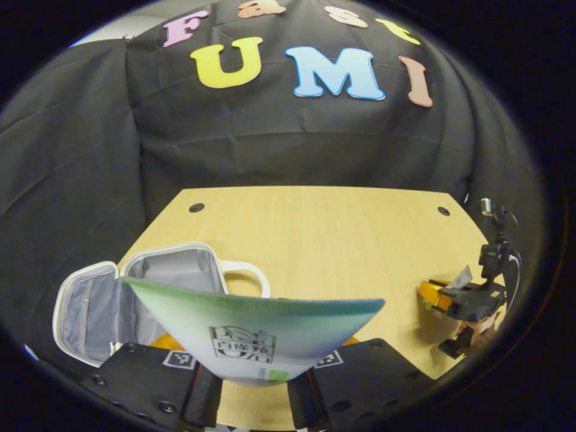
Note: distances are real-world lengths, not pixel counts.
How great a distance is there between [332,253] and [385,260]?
136mm

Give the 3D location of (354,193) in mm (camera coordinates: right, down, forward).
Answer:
(250, -93, 678)

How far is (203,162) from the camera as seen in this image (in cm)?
91.1

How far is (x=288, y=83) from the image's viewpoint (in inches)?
26.07

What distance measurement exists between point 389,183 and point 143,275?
1.007 m

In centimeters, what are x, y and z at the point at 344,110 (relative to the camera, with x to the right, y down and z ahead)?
(26.6, -51.0, 69.3)

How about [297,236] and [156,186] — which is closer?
[297,236]

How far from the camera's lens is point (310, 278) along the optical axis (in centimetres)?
38.4

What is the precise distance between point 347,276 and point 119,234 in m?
1.192

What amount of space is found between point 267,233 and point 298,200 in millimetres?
205

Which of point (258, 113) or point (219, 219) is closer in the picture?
point (219, 219)

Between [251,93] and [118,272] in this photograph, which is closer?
[118,272]

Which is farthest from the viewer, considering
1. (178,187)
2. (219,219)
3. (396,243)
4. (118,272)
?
(178,187)

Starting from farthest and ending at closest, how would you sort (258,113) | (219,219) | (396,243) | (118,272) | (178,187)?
(178,187) > (258,113) > (219,219) > (396,243) > (118,272)

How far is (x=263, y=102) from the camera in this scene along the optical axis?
725 millimetres

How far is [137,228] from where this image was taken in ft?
3.176

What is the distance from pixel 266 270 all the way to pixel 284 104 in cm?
76.7

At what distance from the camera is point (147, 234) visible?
0.523 meters

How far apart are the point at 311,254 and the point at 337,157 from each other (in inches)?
22.39

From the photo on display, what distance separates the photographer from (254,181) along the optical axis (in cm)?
92.5

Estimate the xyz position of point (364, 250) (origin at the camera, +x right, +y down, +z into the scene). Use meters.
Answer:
(0.192, 0.094, 0.443)

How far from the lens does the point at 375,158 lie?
2.563 feet

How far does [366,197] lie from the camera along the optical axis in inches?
25.72
